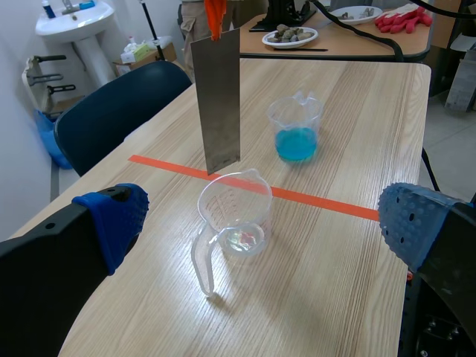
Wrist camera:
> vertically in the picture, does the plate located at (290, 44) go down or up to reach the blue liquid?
down
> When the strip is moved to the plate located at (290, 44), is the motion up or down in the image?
up
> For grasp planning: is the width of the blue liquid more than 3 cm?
yes
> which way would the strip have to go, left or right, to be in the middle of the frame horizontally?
left
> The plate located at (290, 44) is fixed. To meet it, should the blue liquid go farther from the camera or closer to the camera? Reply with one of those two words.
farther
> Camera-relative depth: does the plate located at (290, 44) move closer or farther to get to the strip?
closer
